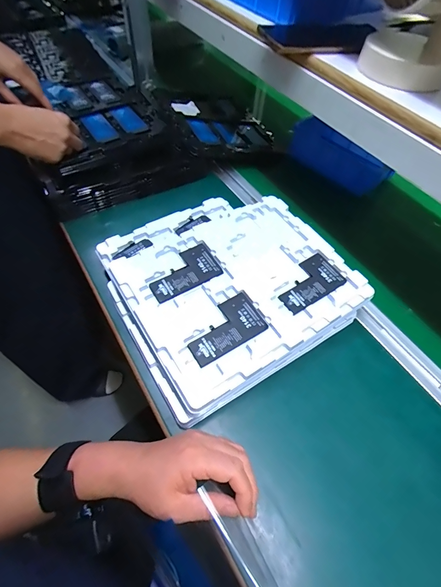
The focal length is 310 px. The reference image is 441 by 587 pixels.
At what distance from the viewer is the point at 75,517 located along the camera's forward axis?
305 mm

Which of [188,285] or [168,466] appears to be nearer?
[168,466]

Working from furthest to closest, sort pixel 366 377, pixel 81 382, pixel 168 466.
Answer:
pixel 81 382 → pixel 366 377 → pixel 168 466

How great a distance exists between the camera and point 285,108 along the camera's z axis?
0.946m

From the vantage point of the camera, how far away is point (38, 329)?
91.1 cm

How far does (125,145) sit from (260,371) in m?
0.451

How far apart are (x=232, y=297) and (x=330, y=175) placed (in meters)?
0.356

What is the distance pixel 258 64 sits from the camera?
453 mm

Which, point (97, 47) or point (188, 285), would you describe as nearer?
point (188, 285)

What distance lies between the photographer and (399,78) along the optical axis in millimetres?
361

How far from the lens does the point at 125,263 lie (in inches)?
16.17

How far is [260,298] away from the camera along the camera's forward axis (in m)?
0.389

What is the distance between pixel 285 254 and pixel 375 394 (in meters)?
0.211

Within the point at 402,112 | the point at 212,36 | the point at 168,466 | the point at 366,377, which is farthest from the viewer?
the point at 212,36

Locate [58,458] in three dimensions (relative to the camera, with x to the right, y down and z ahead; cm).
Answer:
(-16.3, 16.6, 31.0)

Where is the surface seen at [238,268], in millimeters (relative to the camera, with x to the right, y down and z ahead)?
(24, -34, 415)

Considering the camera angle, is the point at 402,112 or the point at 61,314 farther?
the point at 61,314

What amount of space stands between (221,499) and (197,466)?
0.039 m

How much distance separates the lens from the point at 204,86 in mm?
1064

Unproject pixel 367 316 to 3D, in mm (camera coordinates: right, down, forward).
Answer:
(208, 33, 439)

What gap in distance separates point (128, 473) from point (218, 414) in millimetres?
115

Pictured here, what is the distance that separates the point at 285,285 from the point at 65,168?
15.92 inches

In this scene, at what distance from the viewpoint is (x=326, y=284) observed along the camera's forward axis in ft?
1.338
